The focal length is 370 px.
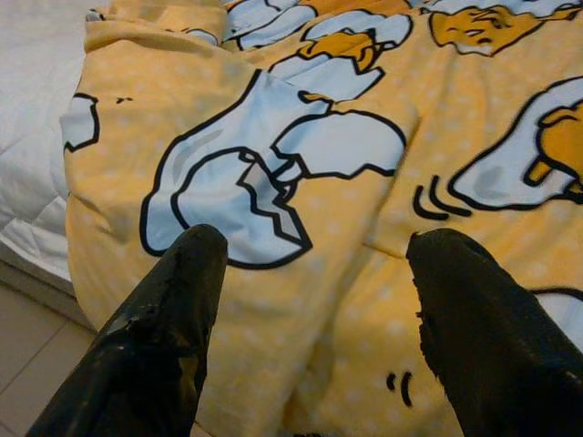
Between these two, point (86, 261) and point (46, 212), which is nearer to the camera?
point (86, 261)

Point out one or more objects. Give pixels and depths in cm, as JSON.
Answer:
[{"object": "blanket", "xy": [301, 182], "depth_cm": 30.1}]

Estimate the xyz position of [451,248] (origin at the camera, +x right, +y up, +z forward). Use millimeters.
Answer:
(39, -8, 88)

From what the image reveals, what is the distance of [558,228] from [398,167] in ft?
0.38

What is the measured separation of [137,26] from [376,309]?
387 millimetres

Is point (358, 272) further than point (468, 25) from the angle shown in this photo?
No

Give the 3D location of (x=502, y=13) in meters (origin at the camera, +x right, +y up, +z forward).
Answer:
(0.258, 0.248, 0.441)

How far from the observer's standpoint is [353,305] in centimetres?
26.1

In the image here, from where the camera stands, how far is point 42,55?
649mm

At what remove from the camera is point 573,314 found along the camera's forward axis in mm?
214

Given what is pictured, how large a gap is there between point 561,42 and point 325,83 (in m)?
0.25

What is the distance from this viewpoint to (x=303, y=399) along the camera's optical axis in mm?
297

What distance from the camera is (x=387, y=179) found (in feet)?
0.94

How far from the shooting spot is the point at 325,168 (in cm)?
30.4

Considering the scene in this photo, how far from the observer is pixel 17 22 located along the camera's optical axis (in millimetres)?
810

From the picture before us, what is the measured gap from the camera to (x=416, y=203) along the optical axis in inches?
10.87

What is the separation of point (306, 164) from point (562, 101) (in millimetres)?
228

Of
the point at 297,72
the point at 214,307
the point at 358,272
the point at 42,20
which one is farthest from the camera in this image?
the point at 42,20
